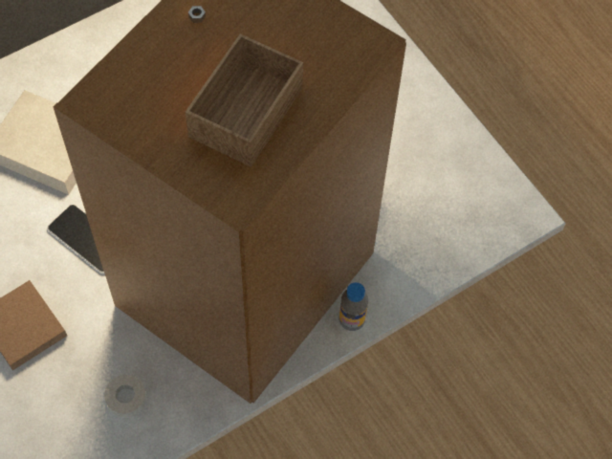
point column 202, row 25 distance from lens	5.1 ft.
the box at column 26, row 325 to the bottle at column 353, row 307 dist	1.8 ft.
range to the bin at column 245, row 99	4.9 ft.
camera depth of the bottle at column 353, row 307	6.4 ft.
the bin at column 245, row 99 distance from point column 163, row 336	2.0 ft.
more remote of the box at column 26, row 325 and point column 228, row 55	The box at column 26, row 325.
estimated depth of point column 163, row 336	6.5 ft.
